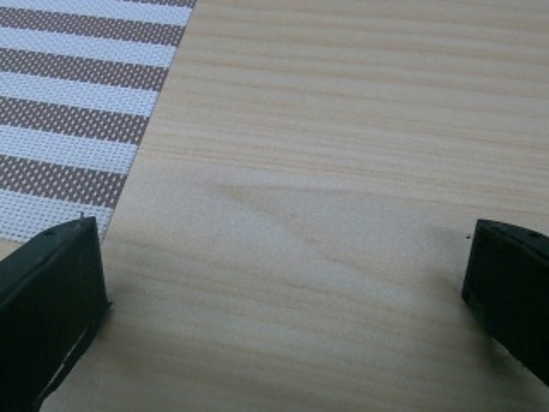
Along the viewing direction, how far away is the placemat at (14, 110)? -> 0.120 m
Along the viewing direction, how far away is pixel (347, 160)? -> 0.118 m
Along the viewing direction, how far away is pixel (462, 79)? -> 0.135 m
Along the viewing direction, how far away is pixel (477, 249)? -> 0.082 m
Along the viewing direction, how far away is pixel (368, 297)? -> 0.099 m
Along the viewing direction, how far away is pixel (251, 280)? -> 0.099 m
